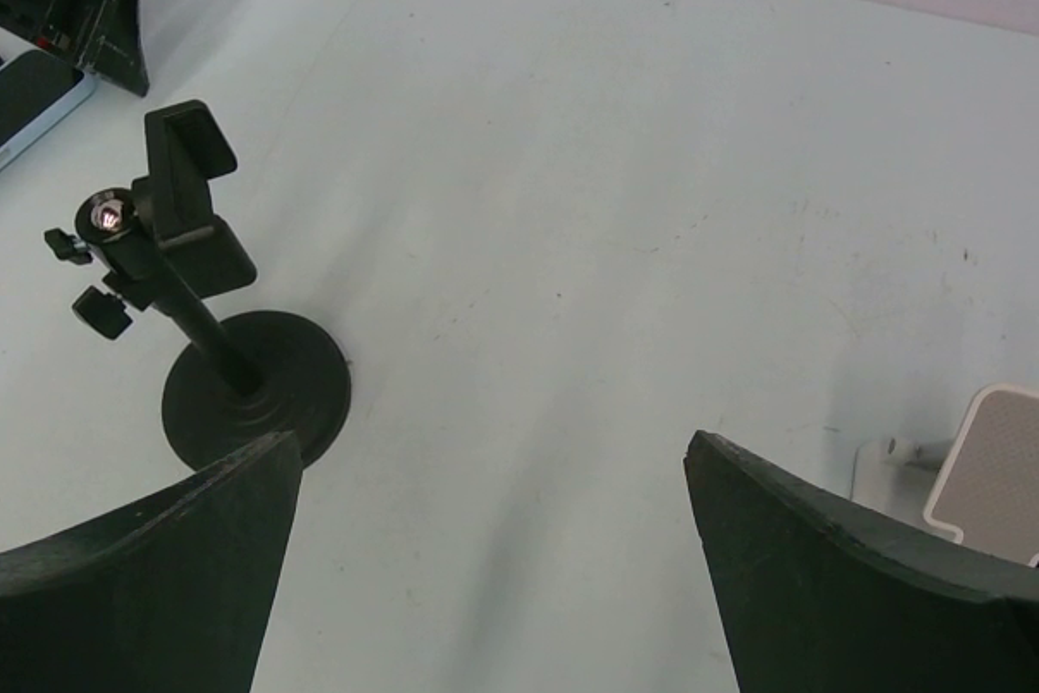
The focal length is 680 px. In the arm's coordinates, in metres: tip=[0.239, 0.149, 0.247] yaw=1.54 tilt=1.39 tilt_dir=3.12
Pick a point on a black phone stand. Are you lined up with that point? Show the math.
Black phone stand: pixel (257, 374)
Going straight down, the gripper lands at: (519, 613)
Gap right in the image ≈ -0.152 m
Gap up in the image ≈ 0.131 m
Image right, in the arm's axes = (cos(yaw), sin(yaw)) = (cos(1.54), sin(1.54)) = (0.031, 1.000)
Image up, in the arm's axes = (-sin(yaw), cos(yaw)) = (-1.000, 0.031)
Move = gap right × image right + gap up × image up = -0.152 × (0.031, 1.000) + 0.131 × (-1.000, 0.031) = (-0.136, -0.148) m
New position = tip + move = (0.239, 0.149) + (-0.136, -0.148) = (0.103, 0.001) m
Distance to move = √((-0.136)² + (-0.148)²) = 0.201 m
Lined up (within 0.02 m)? 0.201 ≥ 0.02, so no
